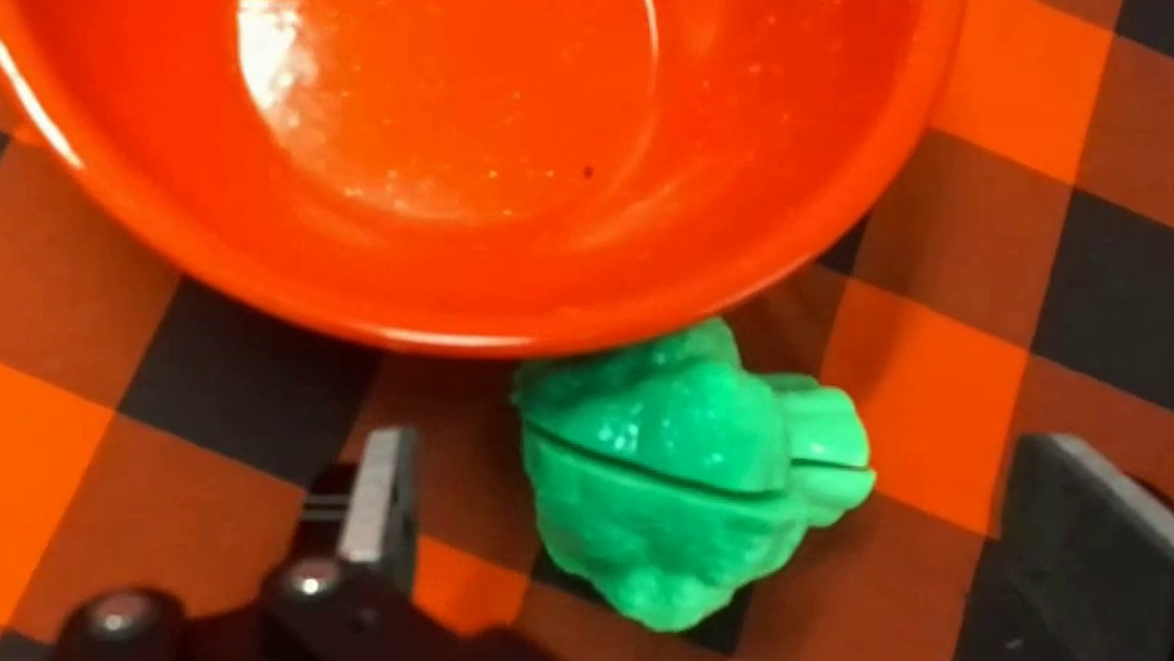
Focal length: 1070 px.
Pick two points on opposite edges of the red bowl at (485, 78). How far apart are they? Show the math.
Actual size ≈ 13.9 cm
Opposite edges: (12, 87), (938, 87)
Size in the image = 938 - 12 = 926 px
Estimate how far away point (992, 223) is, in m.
0.23
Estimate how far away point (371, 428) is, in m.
0.20
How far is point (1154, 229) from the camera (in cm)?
23.4
